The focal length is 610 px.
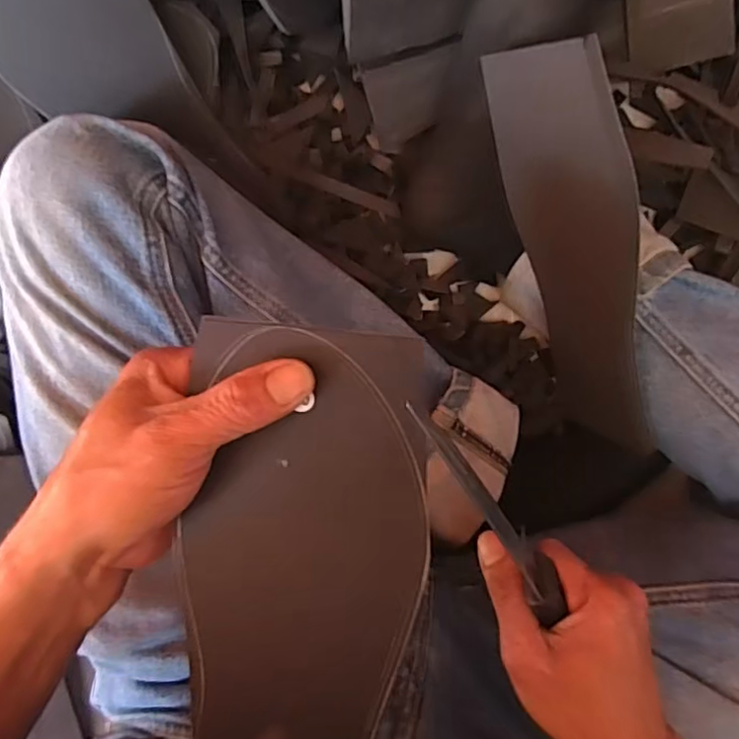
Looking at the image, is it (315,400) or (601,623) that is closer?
(315,400)

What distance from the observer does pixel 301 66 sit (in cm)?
43.6

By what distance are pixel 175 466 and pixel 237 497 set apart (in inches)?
1.25

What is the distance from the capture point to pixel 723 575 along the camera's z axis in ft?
1.206

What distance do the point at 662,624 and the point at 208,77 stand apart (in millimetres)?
443

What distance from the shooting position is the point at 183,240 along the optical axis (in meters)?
0.341

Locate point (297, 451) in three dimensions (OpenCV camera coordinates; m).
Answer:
(-0.028, 0.032, 0.243)

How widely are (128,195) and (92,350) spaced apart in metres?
0.084

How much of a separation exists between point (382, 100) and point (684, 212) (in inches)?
9.54

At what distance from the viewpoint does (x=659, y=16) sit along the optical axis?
40.7 centimetres

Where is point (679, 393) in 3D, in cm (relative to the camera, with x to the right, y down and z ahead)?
(19.9, 1.5, 38.2)

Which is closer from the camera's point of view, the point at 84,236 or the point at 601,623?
the point at 601,623

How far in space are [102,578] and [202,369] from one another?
0.092 m

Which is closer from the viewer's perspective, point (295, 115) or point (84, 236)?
point (84, 236)

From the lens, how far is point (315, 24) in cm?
40.3

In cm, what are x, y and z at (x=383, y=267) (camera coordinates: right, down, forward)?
(1.1, -7.6, 44.6)

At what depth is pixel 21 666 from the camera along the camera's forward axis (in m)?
0.251

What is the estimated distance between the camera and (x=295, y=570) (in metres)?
0.246

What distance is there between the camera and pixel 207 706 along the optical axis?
0.250 m

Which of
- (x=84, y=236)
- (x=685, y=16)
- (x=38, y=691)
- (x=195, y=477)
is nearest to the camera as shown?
(x=195, y=477)

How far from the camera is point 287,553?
0.807 ft

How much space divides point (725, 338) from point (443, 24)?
10.86 inches

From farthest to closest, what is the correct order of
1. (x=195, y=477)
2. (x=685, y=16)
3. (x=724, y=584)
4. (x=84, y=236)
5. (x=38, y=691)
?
(x=685, y=16), (x=724, y=584), (x=84, y=236), (x=38, y=691), (x=195, y=477)
